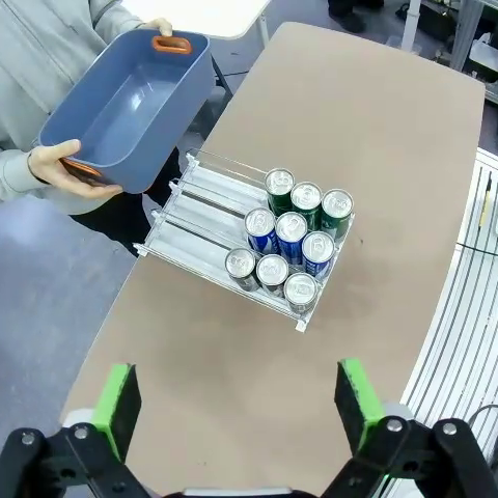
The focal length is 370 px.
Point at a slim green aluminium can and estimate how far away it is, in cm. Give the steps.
Location: (336, 202)
Opposite edges: (322, 213), (351, 215)
Size in pixels = sqrt((351 - 322)^2 + (215 - 213)^2) = 29 px
Actual size ≈ 4.8 cm
Depth = focal length * actual size / size in pixels = 370 * 4.8 / 29 = 61.2 cm
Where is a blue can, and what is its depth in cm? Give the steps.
Location: (260, 220)
Opposite edges: (247, 233), (273, 230)
Size in pixels = sqrt((273 - 247)^2 + (233 - 230)^2) = 26 px
Actual size ≈ 4.3 cm
Depth = focal length * actual size / size in pixels = 370 * 4.3 / 26 = 61.2 cm
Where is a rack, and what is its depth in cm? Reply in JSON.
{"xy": [198, 227], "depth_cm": 76.7}
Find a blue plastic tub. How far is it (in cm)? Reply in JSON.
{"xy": [136, 101], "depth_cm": 63.4}
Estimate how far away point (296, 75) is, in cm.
85.7
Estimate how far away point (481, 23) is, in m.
1.509
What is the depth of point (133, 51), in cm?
59.8
